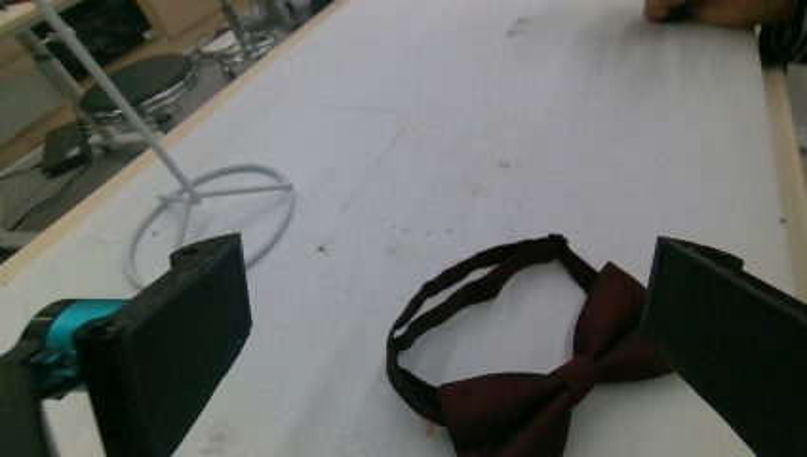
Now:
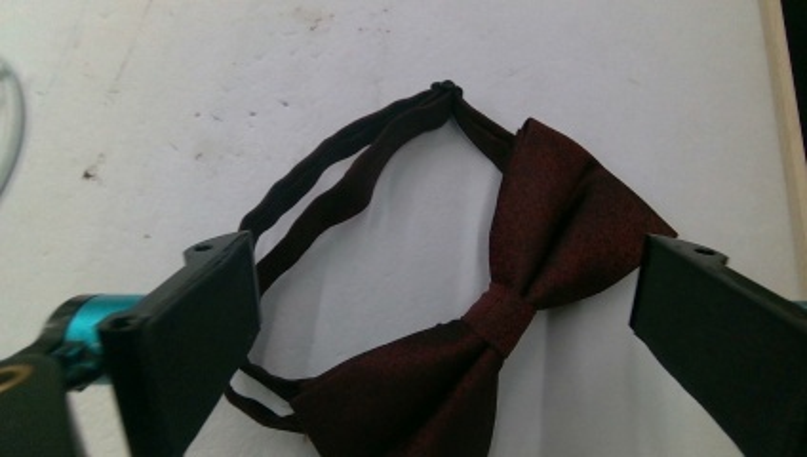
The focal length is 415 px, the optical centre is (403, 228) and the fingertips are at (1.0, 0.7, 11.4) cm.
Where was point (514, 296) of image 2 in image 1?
[588, 360]
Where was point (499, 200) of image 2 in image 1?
[583, 308]
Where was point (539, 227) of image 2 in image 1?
[609, 327]
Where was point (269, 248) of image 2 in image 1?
[429, 307]
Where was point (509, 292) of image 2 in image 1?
[584, 357]
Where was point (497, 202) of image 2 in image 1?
[582, 310]
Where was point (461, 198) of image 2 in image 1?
[558, 308]
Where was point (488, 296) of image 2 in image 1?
[569, 362]
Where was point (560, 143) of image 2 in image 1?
[629, 282]
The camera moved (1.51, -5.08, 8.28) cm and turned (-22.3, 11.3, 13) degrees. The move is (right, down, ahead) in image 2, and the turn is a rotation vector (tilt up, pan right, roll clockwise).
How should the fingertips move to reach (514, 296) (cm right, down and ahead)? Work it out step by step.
Match in image 1: (588, 360)
Lens distortion: small
Without the rotation = (588, 360) rotated by (22.3, -11.3, -13) degrees = (498, 160)
Parallax in y = 160 − 296 = -136 px
Pixels from centre = 160 − 228 = -68 px
Depth = (focal length × move down − pixels from centre × move ahead) ÷ parallax = (415 × (-5.08) − (-68) × 8.28) ÷ (-136) = (-2108.2 − (-563.04)) ÷ (-136) = -1545.16 ÷ (-136) = 11.4 cm
Right of the camera = (x − centre x) × depth ÷ focal length = (514 − 403) × 11.4 ÷ 415 = 3.0 cm
Down from the camera = (y − centre y) × depth ÷ focal length = (296 − 228) × 11.4 ÷ 415 = 1.9 cm
Offset = (right, down, depth) − fingertips = (3.0, 1.9, 11.4) − (1.0, 0.7, 11.4) = (2.0, 1.2, 0.0) cm
Would the fingertips close on that exact spot? maybe
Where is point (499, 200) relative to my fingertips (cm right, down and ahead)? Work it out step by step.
Match in image 1: (583, 308)
Lens distortion: small
Without the rotation = (583, 308) rotated by (22.3, -11.3, -13) degrees = (489, 113)
Parallax in y = 113 − 200 = -87 px
Pixels from centre = 113 − 228 = -115 px
Depth = (focal length × move down − pixels from centre × move ahead) ÷ parallax = (415 × (-5.08) − (-115) × 8.28) ÷ (-87) = (-2108.2 − (-952.2)) ÷ (-87) = -1156 ÷ (-87) = 13.3 cm
Right of the camera = (x − centre x) × depth ÷ focal length = (499 − 403) × 13.3 ÷ 415 = 3.1 cm
Down from the camera = (y − centre y) × depth ÷ focal length = (200 − 228) × 13.3 ÷ 415 = -0.9 cm
Offset = (right, down, depth) − fingertips = (3.1, -0.9, 13.3) − (1.0, 0.7, 11.4) = (2.1, -1.6, 1.9) cm
Would the fingertips close on that exact spot? no
